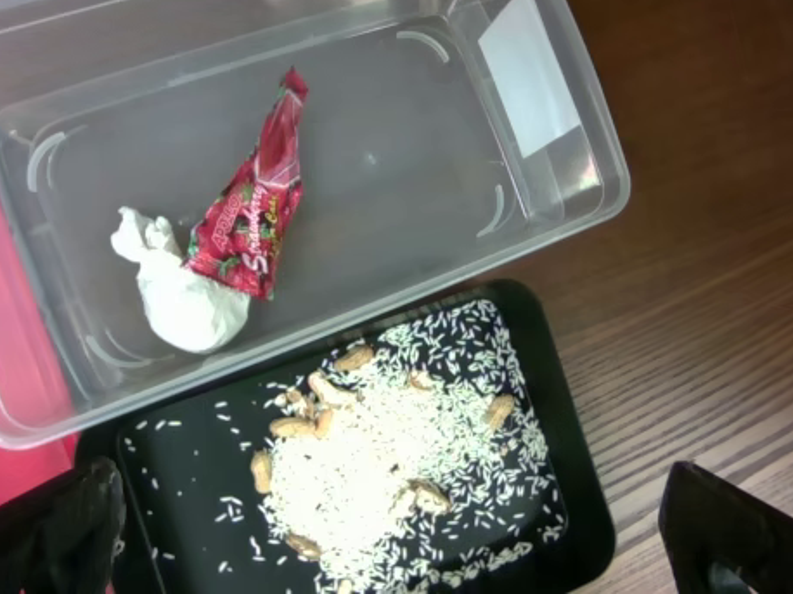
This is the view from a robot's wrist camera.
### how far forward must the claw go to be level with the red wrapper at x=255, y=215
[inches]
~9.1 inches

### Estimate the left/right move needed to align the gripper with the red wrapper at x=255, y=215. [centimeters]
7.9 centimeters left

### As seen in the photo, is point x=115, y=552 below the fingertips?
yes

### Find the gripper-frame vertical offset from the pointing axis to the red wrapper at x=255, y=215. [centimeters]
2.8 centimeters down

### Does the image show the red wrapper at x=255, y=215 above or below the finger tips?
above

